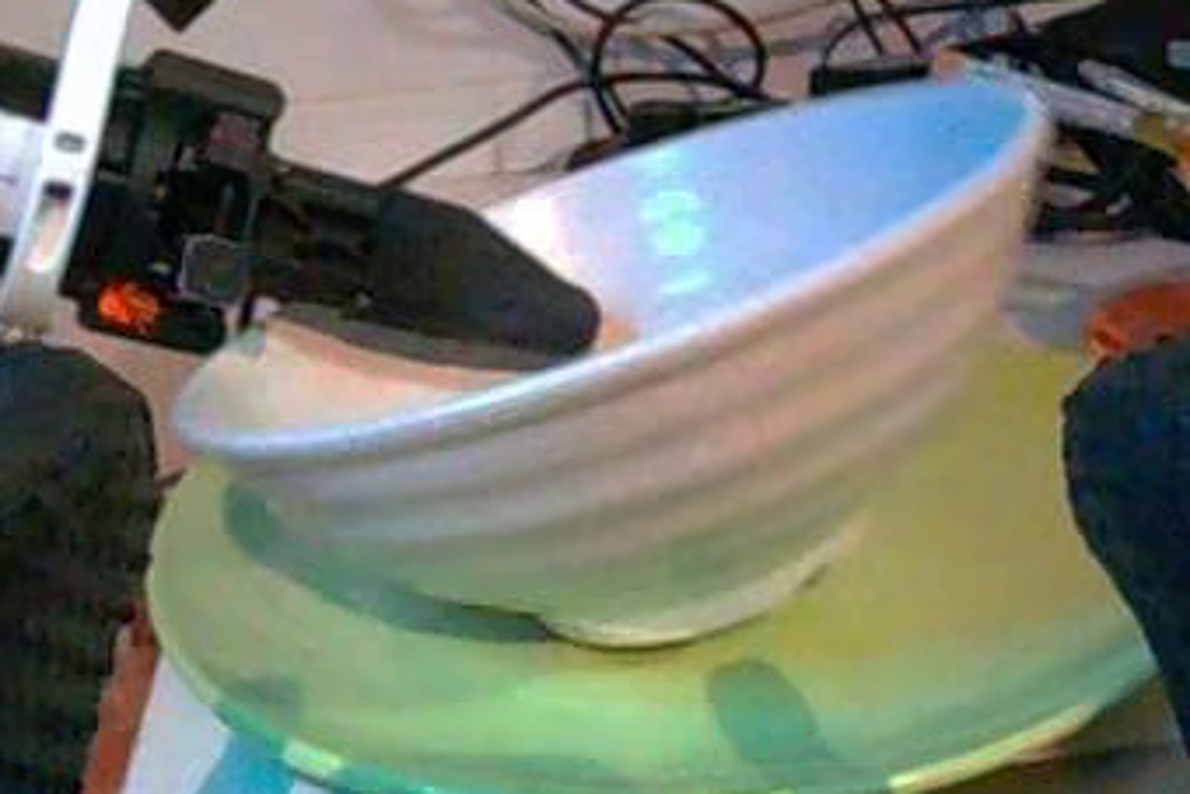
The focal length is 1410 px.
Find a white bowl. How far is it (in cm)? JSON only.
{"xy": [743, 397], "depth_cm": 20.0}
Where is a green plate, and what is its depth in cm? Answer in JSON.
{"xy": [971, 634], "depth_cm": 24.2}
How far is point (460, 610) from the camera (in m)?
0.276
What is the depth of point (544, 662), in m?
0.252
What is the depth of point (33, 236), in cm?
28.1
